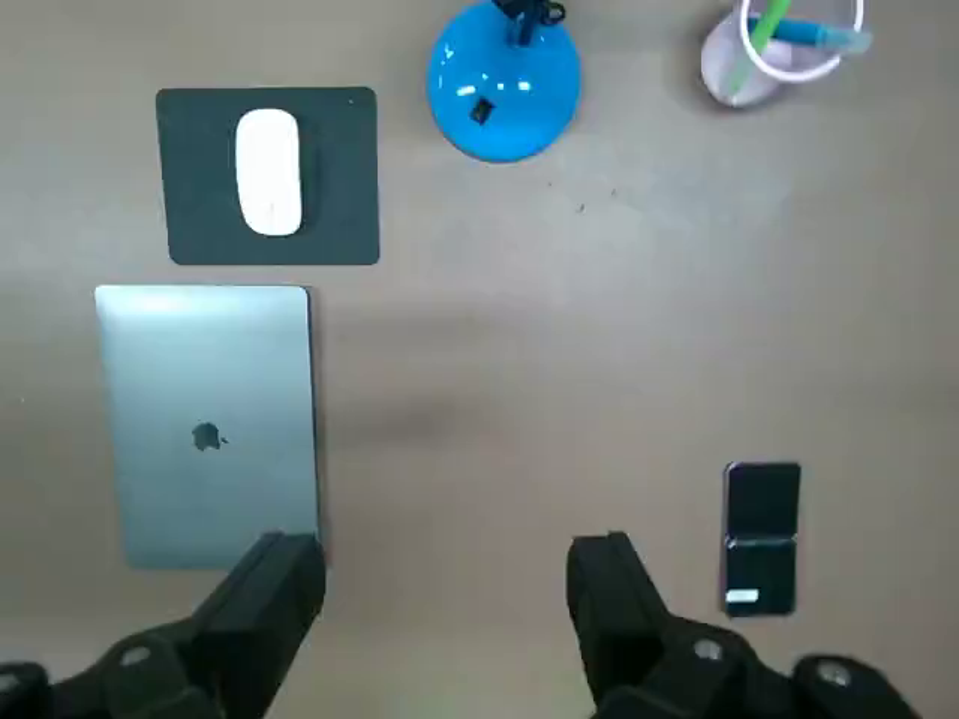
Estimate, in the real 3D scene, the distance from the laptop at pixel (x=207, y=373) to the blue lamp at pixel (x=504, y=63).
[A] 41.1cm
[B] 24.0cm
[C] 70.2cm
Answer:
[A]
Would the laptop at pixel (x=207, y=373) go between two walls 30cm apart?
[A] No
[B] Yes
Answer:
[B]
So how far away from us is the small dark logo at pixel (x=207, y=438) in this picture?
[A] 478.0cm
[B] 238.0cm
[C] 59.0cm
[D] 118.5cm
Answer:
[C]
What's the end-to-end length of the laptop at pixel (x=207, y=373)?
[A] 112.9cm
[B] 29.8cm
[C] 58.0cm
[D] 219.8cm
Answer:
[B]
